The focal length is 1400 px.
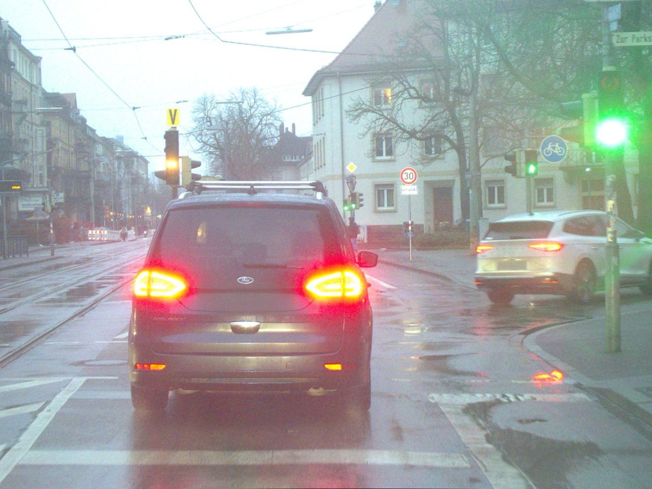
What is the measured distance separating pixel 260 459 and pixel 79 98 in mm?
19302

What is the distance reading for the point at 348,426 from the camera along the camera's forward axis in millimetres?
9775

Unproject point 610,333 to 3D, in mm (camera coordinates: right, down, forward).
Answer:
(3691, 1151, 18069)

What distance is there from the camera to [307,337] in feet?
31.6

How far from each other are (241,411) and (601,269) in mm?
14950

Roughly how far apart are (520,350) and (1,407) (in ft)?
22.7

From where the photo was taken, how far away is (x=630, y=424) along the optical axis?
10.7 meters

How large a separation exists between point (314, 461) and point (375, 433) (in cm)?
59

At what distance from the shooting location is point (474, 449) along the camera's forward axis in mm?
9489

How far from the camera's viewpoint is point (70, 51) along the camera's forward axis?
27.6 meters

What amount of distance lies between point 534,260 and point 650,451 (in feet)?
44.0

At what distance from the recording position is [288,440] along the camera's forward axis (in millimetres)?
9652

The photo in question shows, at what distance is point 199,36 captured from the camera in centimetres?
2788

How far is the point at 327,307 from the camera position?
9.71 meters

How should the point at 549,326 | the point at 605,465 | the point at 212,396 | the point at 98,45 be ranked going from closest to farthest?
1. the point at 605,465
2. the point at 212,396
3. the point at 549,326
4. the point at 98,45

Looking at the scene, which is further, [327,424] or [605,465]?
[327,424]

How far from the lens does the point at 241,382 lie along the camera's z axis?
383 inches

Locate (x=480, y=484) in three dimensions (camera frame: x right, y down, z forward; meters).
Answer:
(0.93, 1.43, 8.38)

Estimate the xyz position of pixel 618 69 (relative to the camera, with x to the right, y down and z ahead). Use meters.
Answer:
(8.03, -4.76, 38.20)

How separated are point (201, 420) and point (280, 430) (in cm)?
55

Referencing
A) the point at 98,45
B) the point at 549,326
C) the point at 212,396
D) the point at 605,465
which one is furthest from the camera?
the point at 98,45

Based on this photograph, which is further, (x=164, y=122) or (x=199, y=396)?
(x=164, y=122)

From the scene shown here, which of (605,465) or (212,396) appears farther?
(212,396)
